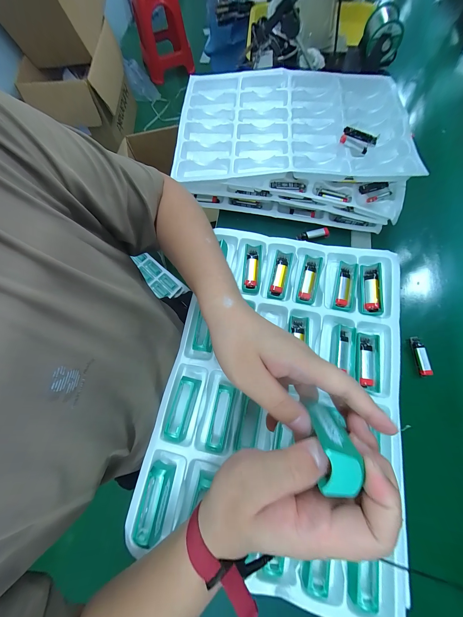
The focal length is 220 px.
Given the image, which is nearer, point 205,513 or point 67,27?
point 205,513

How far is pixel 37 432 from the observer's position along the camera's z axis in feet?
0.57

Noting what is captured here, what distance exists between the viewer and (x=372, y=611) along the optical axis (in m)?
0.23

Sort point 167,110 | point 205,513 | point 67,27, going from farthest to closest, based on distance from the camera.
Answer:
point 167,110 > point 67,27 > point 205,513

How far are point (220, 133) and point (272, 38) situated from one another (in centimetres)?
26.2

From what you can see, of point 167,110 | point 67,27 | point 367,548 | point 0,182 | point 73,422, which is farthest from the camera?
point 167,110

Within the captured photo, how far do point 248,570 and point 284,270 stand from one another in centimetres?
33.0

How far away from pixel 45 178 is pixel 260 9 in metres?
1.20

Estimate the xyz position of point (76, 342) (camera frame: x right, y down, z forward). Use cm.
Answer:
(-13.6, 3.0, 19.3)

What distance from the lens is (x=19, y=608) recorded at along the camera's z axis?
18.4 centimetres

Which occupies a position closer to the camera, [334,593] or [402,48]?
[334,593]

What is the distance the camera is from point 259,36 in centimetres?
51.9

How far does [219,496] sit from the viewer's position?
0.540ft

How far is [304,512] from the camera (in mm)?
135

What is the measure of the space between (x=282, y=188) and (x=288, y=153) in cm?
5.8

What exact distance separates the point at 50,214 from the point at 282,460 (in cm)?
25.5

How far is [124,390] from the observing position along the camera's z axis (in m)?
0.27

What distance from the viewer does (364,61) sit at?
1.705ft

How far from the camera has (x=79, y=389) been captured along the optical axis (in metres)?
0.21

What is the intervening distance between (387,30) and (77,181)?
0.75 metres

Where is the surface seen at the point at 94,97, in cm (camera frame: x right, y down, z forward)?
(-83.2, -128.4, 133.7)

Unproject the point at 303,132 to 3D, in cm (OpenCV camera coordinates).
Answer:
(15.3, -37.3, 46.7)
